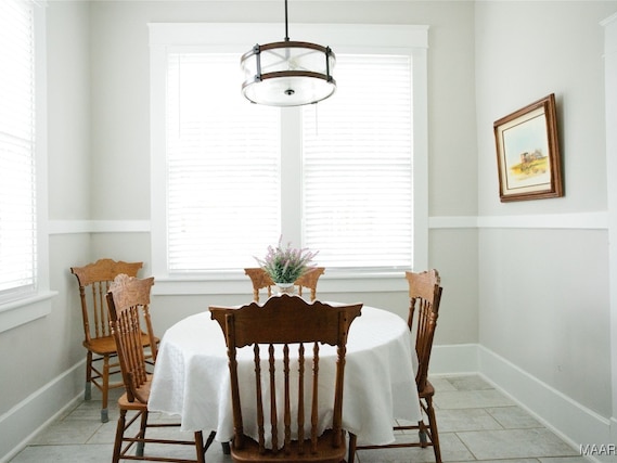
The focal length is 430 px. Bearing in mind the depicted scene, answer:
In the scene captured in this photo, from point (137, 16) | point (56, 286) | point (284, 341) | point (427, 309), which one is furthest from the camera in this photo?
point (137, 16)

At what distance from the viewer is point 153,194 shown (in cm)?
359

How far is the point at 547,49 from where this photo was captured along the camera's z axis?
284 cm

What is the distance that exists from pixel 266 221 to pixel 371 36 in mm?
1832

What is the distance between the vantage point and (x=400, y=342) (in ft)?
6.56

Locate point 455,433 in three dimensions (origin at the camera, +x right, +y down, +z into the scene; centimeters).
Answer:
(94, 128, 272)

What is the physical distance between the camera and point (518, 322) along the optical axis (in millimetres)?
3218

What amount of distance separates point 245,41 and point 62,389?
10.0ft

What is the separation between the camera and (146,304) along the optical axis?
2.36m

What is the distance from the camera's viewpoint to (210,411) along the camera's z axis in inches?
69.1

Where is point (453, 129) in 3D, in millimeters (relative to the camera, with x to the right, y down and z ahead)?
(1282, -899, 3782)

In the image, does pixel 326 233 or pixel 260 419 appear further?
pixel 326 233

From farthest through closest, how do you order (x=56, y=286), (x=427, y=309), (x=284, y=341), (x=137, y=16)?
(x=137, y=16), (x=56, y=286), (x=427, y=309), (x=284, y=341)

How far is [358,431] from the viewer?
1743 millimetres

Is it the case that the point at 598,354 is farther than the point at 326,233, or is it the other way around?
the point at 326,233

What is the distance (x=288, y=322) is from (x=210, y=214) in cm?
227

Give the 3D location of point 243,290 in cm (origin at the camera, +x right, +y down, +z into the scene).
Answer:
(-55, 50, 362)

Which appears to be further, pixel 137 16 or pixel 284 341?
pixel 137 16

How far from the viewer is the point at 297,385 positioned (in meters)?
1.71

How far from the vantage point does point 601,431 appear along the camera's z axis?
2388 mm

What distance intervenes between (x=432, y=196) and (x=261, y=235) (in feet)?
5.04

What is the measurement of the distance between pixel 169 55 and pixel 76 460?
9.96 ft

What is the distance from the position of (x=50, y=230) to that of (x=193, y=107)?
149 cm
